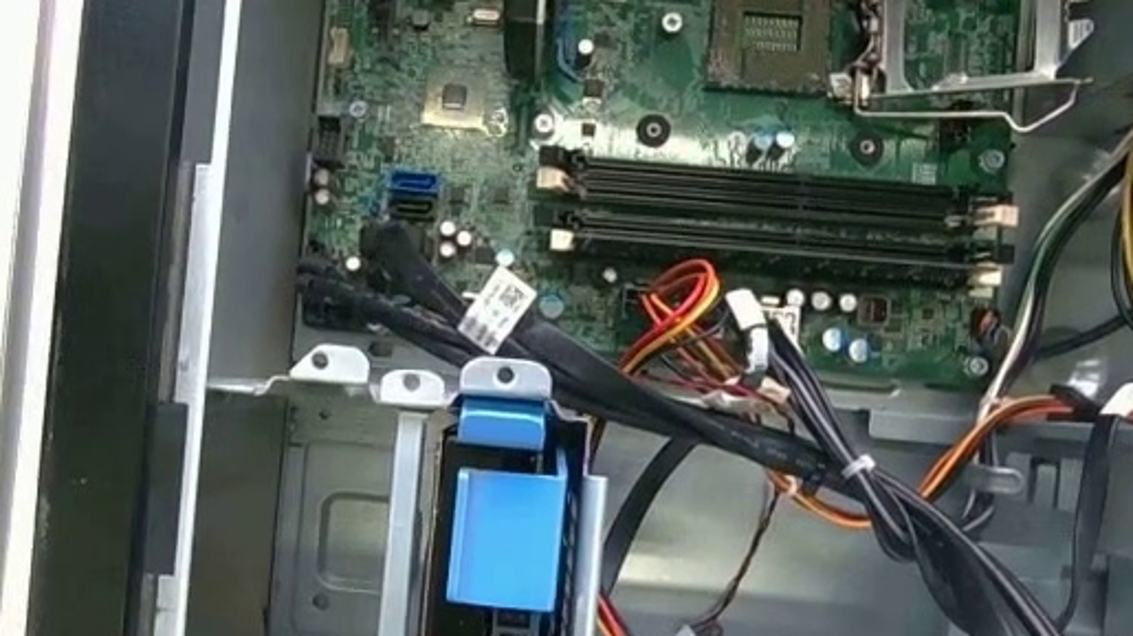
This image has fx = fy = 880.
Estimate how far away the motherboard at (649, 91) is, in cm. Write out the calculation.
True size ≈ 23.2 cm
Opposite edges: (320, 67), (993, 118)
Size in the image = sqrt((993 - 320)^2 + (118 - 67)^2) = 675 px
Depth = focal length * true size / size in the image = 880 * 23.2 / 675 = 30.2 cm
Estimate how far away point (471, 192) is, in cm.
31.0
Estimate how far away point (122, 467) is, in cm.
15.5
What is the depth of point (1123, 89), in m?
0.268
